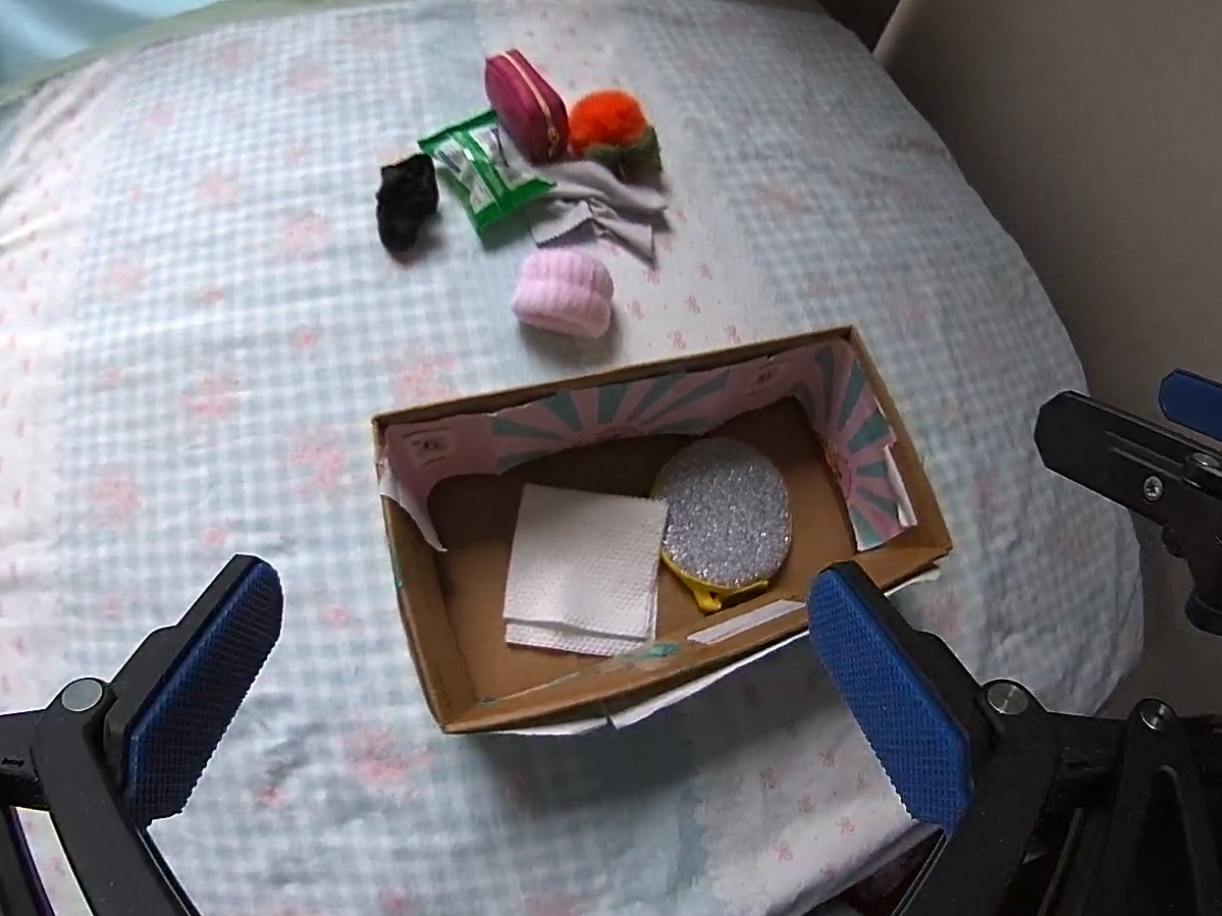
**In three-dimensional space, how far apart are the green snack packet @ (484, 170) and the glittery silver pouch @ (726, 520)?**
12.9 inches

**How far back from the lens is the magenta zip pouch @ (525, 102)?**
19.7 inches

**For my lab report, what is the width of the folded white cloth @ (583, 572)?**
3.9 inches

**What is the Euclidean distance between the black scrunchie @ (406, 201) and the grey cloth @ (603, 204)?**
6.6 inches

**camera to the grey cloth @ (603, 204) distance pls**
20.7 inches

